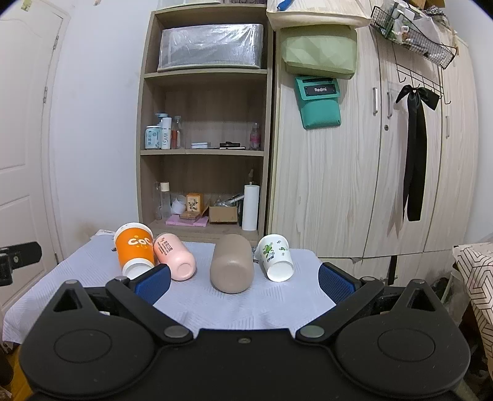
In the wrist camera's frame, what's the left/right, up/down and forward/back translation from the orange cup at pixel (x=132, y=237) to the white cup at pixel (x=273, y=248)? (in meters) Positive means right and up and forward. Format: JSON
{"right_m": 0.273, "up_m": -0.022, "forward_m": 0.035}
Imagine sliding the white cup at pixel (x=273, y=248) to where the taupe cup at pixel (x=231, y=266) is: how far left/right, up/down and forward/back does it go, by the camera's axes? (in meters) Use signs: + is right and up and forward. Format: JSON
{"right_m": -0.077, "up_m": -0.018, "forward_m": -0.079}
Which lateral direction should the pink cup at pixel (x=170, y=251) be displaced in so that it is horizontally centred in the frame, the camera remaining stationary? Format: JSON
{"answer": "right"}
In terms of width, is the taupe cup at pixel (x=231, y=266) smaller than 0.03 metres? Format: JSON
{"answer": false}
